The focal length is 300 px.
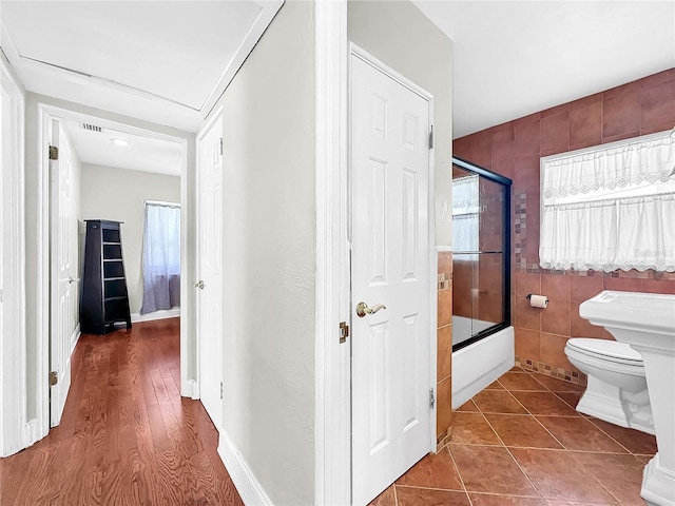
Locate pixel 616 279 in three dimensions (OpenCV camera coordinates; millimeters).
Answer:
(2171, 209, 2342)

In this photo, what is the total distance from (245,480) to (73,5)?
208 cm

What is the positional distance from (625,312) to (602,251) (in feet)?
5.62

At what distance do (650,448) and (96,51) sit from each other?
3.56 m

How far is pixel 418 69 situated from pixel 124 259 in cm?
469

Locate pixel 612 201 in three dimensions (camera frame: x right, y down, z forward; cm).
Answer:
(216, -40, 237)

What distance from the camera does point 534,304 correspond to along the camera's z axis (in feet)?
9.02

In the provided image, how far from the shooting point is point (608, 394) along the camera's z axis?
202 cm

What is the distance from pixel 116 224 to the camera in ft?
13.5

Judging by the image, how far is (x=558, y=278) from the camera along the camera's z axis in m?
2.66

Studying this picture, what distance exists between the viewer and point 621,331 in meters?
1.15

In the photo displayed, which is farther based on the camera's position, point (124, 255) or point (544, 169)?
point (124, 255)

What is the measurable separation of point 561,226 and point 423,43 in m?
2.01

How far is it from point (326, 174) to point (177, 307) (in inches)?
189

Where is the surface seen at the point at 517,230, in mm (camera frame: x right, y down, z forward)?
(1752, -221, 2932)

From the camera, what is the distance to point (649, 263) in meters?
2.18

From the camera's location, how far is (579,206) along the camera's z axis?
99.8 inches

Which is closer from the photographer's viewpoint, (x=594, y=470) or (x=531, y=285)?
(x=594, y=470)

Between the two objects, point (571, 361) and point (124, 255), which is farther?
point (124, 255)

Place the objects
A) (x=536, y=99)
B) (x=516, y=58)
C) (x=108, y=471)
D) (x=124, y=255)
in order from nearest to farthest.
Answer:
(x=108, y=471) < (x=516, y=58) < (x=536, y=99) < (x=124, y=255)

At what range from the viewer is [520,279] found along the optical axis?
289 centimetres

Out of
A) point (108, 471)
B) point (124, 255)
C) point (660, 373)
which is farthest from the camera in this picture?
point (124, 255)

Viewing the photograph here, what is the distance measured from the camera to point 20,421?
1.68 meters
